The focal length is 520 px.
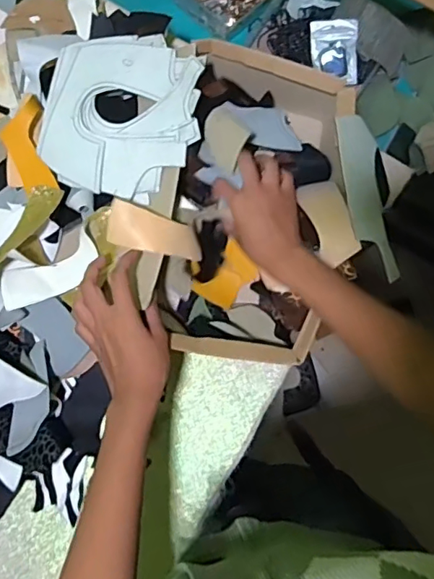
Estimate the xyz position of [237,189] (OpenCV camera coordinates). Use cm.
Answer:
(2.2, -11.8, 58.5)

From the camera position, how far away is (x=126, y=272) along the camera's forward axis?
0.516m

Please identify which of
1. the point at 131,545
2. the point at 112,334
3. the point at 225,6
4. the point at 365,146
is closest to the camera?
the point at 131,545

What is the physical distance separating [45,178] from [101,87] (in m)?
0.139

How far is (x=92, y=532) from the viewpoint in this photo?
1.432 ft

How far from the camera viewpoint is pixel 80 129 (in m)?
0.583

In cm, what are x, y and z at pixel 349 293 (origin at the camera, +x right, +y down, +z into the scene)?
(12.0, -0.2, 50.6)

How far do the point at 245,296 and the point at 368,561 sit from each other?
362mm

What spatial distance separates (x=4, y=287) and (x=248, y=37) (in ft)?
1.808

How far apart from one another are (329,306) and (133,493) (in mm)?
232

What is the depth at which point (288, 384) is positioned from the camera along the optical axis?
1421mm

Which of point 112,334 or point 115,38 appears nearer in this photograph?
point 112,334

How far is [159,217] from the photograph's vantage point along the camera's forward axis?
0.543m

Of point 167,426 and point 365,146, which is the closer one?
point 365,146

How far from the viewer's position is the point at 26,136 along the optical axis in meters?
0.615

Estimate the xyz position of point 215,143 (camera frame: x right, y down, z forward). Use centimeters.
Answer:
(-0.3, -17.2, 58.6)

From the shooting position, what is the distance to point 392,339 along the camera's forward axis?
1.544ft

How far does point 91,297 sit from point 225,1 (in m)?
0.569

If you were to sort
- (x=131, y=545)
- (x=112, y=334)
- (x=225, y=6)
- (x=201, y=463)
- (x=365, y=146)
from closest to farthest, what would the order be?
1. (x=131, y=545)
2. (x=112, y=334)
3. (x=365, y=146)
4. (x=201, y=463)
5. (x=225, y=6)

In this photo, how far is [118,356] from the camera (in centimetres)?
50.6

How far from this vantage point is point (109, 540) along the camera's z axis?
43.7cm

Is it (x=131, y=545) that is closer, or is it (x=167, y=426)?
(x=131, y=545)

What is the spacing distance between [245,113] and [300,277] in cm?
21.1
